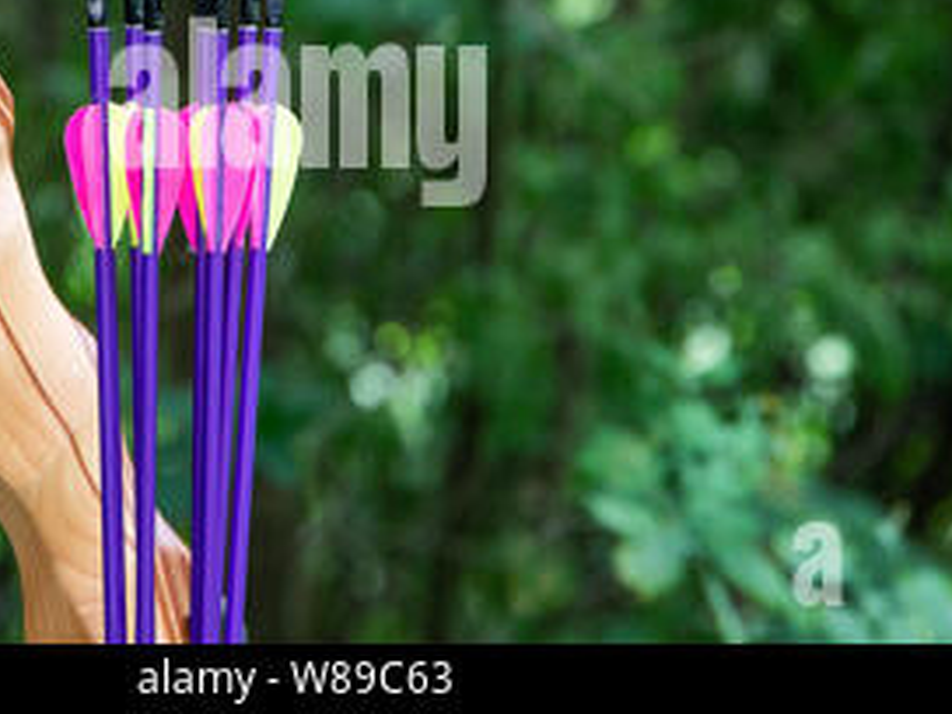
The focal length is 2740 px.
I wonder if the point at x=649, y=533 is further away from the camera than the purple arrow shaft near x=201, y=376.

Yes

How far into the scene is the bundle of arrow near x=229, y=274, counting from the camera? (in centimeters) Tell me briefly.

About 89.1 cm from the camera.

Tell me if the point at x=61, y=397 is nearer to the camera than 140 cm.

Yes

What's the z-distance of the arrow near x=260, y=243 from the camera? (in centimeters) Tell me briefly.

Approximately 88.8 cm.

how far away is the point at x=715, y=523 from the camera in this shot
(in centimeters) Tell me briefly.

Somewhere near 131.5 cm.

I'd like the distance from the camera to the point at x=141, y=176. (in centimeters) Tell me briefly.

87.0 cm or so.

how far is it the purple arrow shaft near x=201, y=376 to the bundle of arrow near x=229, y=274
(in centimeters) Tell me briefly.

roughly 3.5 cm

